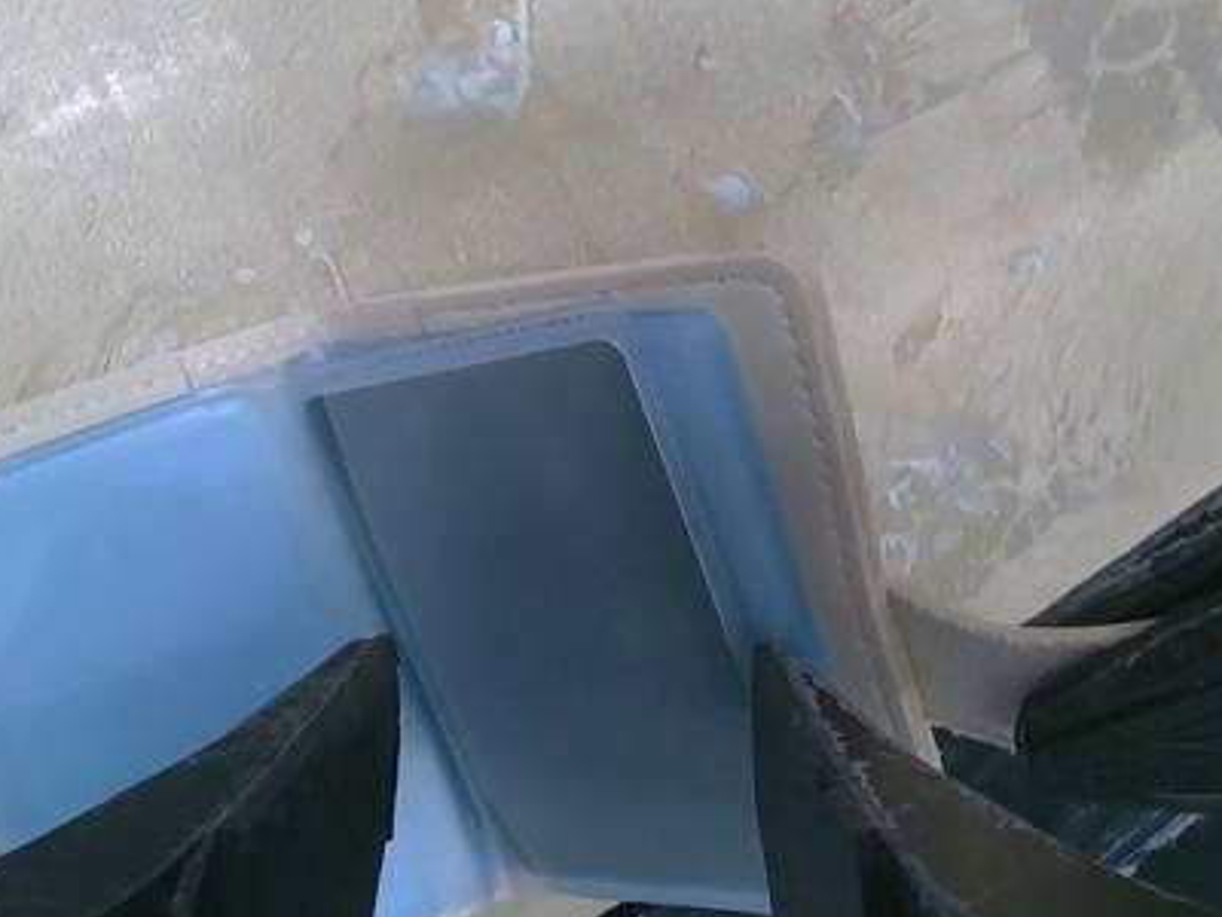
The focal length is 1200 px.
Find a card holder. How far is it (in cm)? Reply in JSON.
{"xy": [99, 600], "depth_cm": 16.5}
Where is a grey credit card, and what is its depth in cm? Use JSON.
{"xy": [542, 615], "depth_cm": 17.0}
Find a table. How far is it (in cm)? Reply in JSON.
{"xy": [921, 4], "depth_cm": 21.4}
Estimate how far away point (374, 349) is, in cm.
17.3
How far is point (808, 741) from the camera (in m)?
0.11
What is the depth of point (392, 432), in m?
0.17
